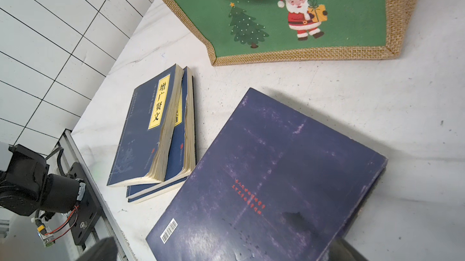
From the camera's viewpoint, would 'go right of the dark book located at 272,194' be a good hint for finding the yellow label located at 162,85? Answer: No
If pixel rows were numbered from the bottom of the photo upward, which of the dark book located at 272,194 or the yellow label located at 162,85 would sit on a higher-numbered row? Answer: The yellow label
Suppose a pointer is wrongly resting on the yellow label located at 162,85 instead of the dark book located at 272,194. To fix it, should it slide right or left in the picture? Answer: Right
